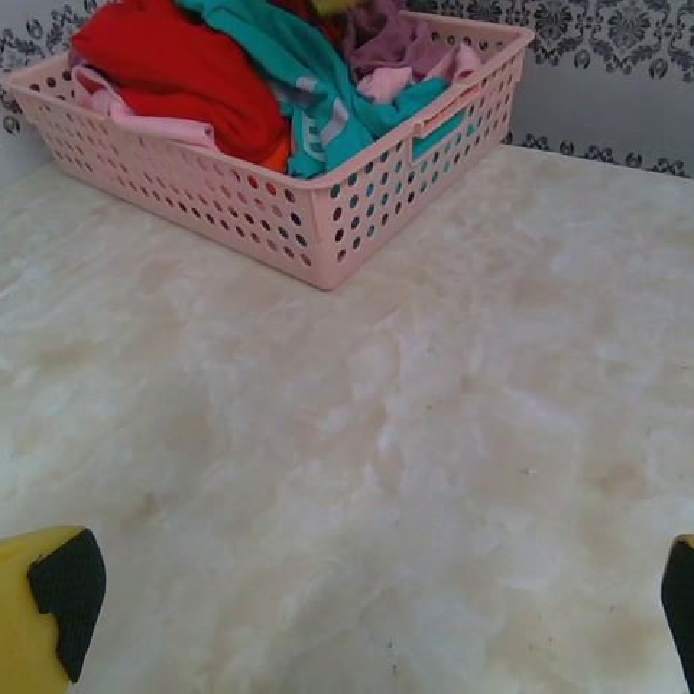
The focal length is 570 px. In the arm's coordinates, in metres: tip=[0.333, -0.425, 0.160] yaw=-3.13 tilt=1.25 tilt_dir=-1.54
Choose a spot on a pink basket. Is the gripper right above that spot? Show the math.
Pink basket: at (314, 230)
Going straight down, the gripper lands: below the picture
Gap right in the picture ~ -0.042 m
Gap up in the picture ~ 0.230 m
Picture right, in the arm's axes = (cos(yaw), sin(yaw)) = (cos(-3.13), sin(-3.13)) = (-1.000, -0.012)
Picture up, in the arm's axes = (-sin(yaw), cos(yaw)) = (0.012, -1.000)
Move = gap right * picture right + gap up * picture up = -0.042 * (-1.000, -0.012) + 0.230 * (0.012, -1.000) = (0.045, -0.229) m
Target = tip + move = (0.333, -0.425) + (0.045, -0.229) = (0.378, -0.654) m
Length of the move = sqrt(0.045**2 + (-0.229)**2) = 0.233 m
Lined up (within 0.02 m)? 0.233 >= 0.02, so no
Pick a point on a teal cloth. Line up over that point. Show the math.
Teal cloth: at (333, 119)
Going straight down, the gripper lands: below the picture
Gap right in the picture ~ -0.032 m
Gap up in the picture ~ 0.296 m
Picture right, in the arm's axes = (cos(yaw), sin(yaw)) = (cos(-3.13), sin(-3.13)) = (-1.000, -0.012)
Picture up, in the arm's axes = (-sin(yaw), cos(yaw)) = (0.012, -1.000)
Move = gap right * picture right + gap up * picture up = -0.032 * (-1.000, -0.012) + 0.296 * (0.012, -1.000) = (0.036, -0.296) m
Target = tip + move = (0.333, -0.425) + (0.036, -0.296) = (0.369, -0.721) m
Length of the move = sqrt(0.036**2 + (-0.296)**2) = 0.298 m
Lined up before moving (within 0.02 m)? 0.298 >= 0.02, so no
